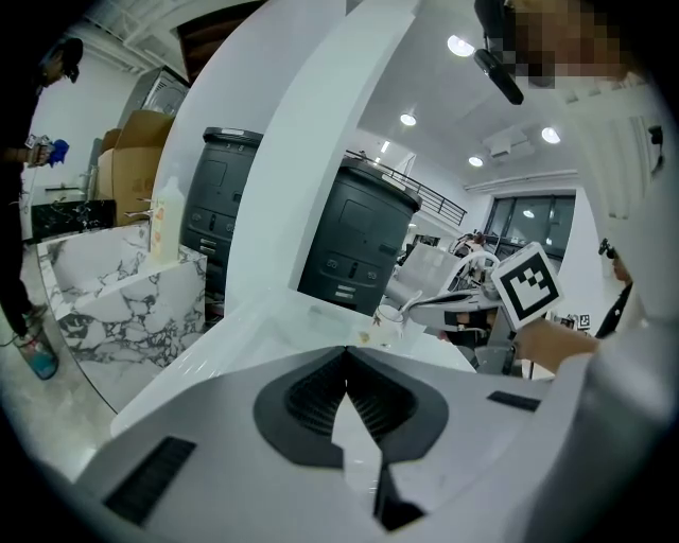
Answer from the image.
The picture puts the spot at (x=403, y=328) at a depth of 16.8 inches.
From the camera's viewpoint, the closer of the spot at (x=436, y=319) and the spot at (x=403, y=287) is the spot at (x=436, y=319).
As the crow flies, the spot at (x=260, y=159) to the spot at (x=420, y=163) is 257.6 inches.
Between the spot at (x=386, y=230) and the spot at (x=260, y=159), the one more in the foreground is the spot at (x=260, y=159).
The spot at (x=420, y=163) is at a depth of 192.4 inches.
The picture puts the spot at (x=279, y=345) at a depth of 13.9 inches.
